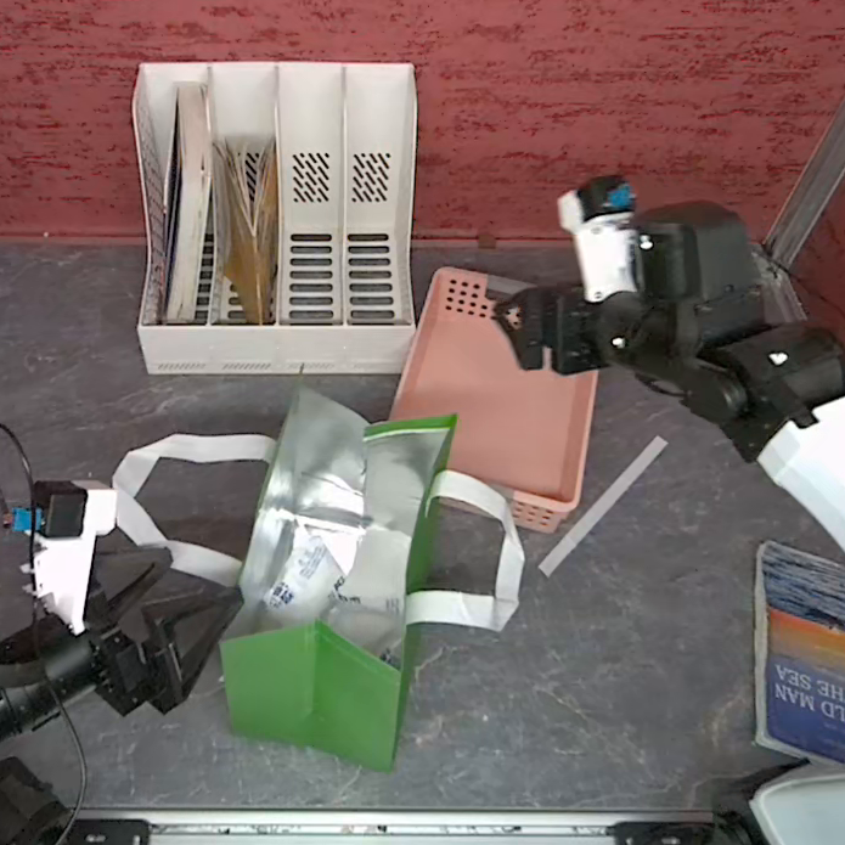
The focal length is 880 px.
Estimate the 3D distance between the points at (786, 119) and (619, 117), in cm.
21.2
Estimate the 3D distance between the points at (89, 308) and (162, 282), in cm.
13.4
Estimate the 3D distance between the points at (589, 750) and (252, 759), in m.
0.314
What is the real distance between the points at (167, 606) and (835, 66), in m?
0.992
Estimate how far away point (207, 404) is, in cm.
106.2
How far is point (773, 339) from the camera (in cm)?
53.4
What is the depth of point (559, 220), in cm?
69.8
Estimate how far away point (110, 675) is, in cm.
55.8
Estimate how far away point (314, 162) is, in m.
1.161
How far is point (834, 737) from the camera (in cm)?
82.0
